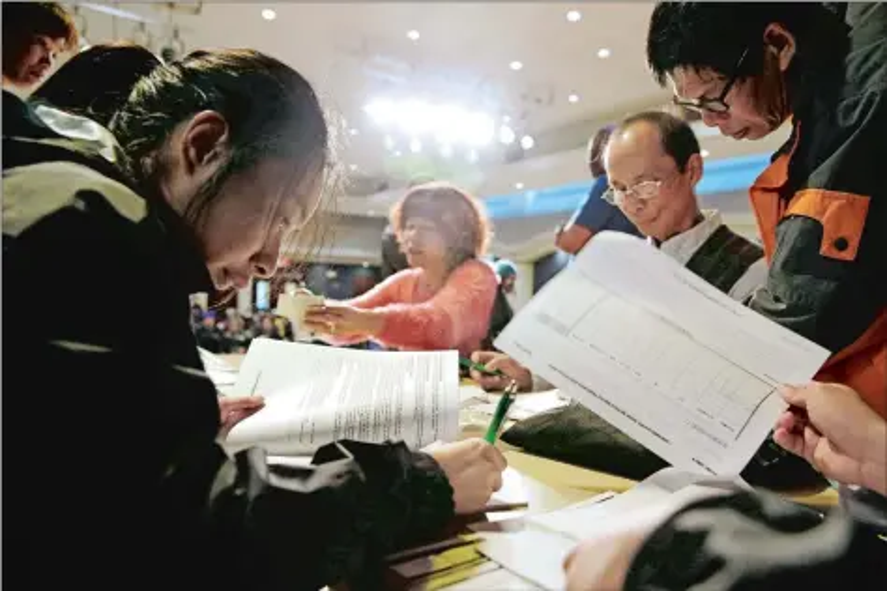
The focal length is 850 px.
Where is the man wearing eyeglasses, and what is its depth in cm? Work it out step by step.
Position in the image: (674, 202)
Edge pixels: (620, 124), (747, 298)
Span in pixels = √((747 − 620)² + (298 − 124)²) = 215 px
Physical span ≈ 40.5 cm
Distance from the camera = focal length × physical span ÷ span in pixels = 850 × 40.5 ÷ 215 = 160.1 cm
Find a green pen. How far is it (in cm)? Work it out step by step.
Position in the image: (500, 414)
Edge pixels: (487, 442), (513, 382)
Span in pixels = √((513 − 487)² + (442 − 382)²) = 65 px
Physical span ≈ 8.2 cm
Distance from the camera = focal length × physical span ÷ span in pixels = 850 × 8.2 ÷ 65 = 107.2 cm
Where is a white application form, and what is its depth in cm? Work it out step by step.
Position in the image: (661, 352)
Edge pixels: (538, 296), (781, 408)
Span in pixels = √((781 − 538)² + (408 − 296)²) = 268 px
Physical span ≈ 27.3 cm
Distance from the camera = focal length × physical span ÷ span in pixels = 850 × 27.3 ÷ 268 = 86.6 cm
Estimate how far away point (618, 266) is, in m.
0.93
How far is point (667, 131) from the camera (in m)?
1.59
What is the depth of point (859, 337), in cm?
87.7
